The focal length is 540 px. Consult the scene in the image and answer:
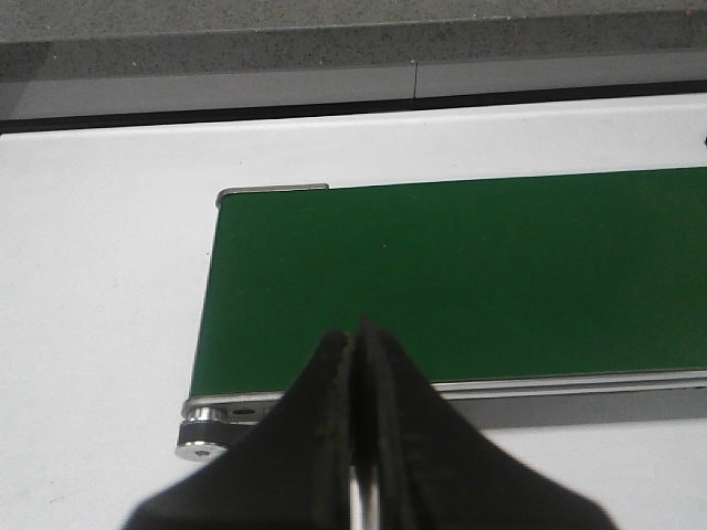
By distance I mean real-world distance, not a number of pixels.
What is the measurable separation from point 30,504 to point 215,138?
0.33 meters

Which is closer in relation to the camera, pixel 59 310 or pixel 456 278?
pixel 456 278

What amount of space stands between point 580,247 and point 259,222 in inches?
8.22

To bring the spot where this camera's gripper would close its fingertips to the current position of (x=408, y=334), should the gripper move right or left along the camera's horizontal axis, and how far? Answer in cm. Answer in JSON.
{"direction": "right", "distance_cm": 3.1}

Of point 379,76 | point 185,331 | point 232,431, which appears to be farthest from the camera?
point 379,76

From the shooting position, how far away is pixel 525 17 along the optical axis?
0.46 meters

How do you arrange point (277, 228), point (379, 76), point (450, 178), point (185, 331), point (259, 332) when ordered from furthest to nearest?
point (379, 76)
point (450, 178)
point (185, 331)
point (277, 228)
point (259, 332)

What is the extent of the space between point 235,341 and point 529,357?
0.16m

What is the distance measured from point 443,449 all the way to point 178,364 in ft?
1.12

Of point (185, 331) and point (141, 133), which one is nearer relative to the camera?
point (185, 331)

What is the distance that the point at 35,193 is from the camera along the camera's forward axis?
483 millimetres

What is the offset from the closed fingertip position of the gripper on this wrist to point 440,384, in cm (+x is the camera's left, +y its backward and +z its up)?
(-4.6, -17.6, -4.3)

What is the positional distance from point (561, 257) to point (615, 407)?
0.335 ft

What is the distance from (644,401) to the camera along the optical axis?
0.35m

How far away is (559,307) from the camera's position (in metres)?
0.32

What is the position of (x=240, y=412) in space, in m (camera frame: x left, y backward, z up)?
(0.062, -0.296, -0.092)

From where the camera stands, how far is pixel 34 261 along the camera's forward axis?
0.44 metres

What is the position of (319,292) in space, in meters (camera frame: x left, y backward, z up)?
(0.021, -0.331, -0.030)

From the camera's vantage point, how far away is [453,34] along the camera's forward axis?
475 millimetres

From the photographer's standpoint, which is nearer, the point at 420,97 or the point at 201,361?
the point at 201,361

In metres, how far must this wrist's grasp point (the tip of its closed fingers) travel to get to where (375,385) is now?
0.03

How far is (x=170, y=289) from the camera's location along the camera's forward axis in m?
0.42

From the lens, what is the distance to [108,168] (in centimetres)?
50.2

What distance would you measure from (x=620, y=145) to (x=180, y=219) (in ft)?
1.30

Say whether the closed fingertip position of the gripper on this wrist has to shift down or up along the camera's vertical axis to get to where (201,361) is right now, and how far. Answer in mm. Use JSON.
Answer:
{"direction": "down", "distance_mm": 33}

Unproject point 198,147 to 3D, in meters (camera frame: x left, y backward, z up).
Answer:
(0.148, -0.517, 0.090)

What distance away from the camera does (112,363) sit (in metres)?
0.38
